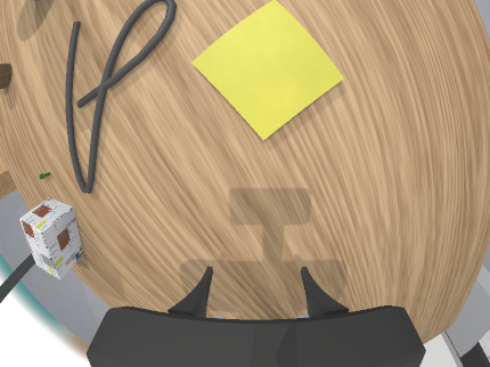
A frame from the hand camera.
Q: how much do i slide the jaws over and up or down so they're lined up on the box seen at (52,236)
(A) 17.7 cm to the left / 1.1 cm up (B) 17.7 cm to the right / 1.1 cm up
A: A
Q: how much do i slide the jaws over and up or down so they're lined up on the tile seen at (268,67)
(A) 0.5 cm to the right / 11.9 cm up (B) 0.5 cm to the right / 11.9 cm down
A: A
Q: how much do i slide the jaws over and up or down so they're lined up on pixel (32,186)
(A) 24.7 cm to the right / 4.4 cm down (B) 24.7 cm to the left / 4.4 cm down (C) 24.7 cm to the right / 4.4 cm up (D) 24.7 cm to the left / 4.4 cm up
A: D
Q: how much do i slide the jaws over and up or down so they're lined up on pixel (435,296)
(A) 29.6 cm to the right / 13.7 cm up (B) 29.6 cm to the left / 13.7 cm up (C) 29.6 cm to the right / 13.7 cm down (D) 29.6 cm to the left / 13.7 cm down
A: C
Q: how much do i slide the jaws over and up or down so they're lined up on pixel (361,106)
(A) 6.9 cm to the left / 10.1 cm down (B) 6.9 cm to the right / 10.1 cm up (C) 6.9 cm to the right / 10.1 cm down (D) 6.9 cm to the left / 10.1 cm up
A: B
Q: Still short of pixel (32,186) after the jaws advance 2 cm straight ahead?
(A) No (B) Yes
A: B
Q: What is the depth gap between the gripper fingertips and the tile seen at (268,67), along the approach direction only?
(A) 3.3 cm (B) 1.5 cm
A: A
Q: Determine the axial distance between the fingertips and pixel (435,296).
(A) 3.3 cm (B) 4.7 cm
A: A
